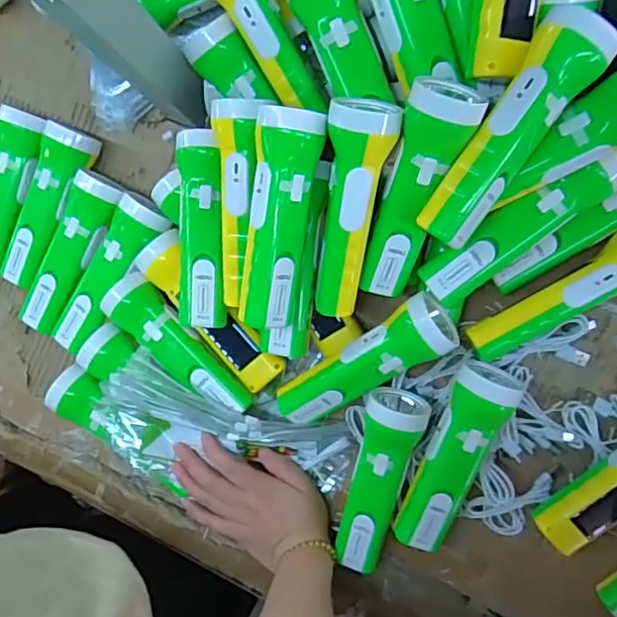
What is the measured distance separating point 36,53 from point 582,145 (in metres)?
0.55

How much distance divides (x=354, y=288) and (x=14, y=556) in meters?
0.38

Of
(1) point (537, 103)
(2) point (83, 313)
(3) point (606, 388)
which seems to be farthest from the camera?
(2) point (83, 313)

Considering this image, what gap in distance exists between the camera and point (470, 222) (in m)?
0.41

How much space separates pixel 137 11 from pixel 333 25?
0.14 metres

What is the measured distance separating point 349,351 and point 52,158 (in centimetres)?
35.7

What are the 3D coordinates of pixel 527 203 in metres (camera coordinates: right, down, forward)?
(0.173, -0.083, 0.455)

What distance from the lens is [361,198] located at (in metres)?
0.43

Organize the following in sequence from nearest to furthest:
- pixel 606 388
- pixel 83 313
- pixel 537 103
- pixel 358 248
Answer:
pixel 537 103 < pixel 358 248 < pixel 606 388 < pixel 83 313

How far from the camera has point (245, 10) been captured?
17.75 inches

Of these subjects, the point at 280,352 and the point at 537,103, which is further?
the point at 280,352

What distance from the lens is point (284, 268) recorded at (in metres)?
0.45

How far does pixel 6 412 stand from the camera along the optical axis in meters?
0.62

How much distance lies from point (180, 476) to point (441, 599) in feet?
0.90

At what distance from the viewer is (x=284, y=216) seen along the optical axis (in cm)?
43.7

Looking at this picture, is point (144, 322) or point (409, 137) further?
point (144, 322)

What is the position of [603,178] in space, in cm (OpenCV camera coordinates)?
(22.8, -10.1, 44.7)

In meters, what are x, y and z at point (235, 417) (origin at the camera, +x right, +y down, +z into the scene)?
(-0.068, 0.102, 0.529)

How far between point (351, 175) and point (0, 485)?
3.979 feet

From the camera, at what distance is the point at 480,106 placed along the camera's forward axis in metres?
0.40

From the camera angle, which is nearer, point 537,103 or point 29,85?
point 537,103

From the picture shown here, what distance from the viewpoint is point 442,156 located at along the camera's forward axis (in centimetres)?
41.4

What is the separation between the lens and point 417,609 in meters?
0.54
